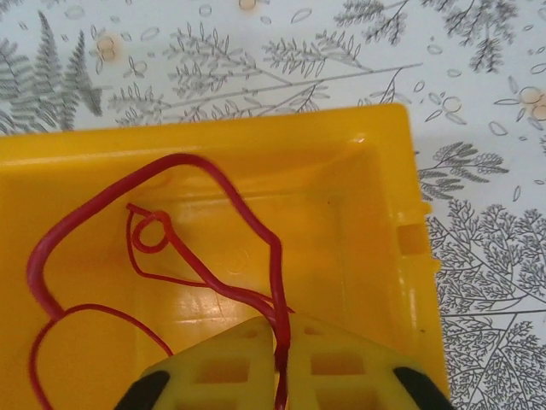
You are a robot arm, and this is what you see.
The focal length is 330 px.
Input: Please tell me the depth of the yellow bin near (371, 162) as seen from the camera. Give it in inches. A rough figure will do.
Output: That's 3 inches.
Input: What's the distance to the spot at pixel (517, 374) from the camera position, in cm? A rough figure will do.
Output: Estimated at 15 centimetres.
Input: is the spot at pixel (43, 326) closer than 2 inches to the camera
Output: no
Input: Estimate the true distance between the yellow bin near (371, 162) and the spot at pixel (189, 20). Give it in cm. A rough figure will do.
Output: Estimated: 14 centimetres.
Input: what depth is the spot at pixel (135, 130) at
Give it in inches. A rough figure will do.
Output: Around 3 inches.
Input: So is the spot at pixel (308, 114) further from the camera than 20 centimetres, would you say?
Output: no
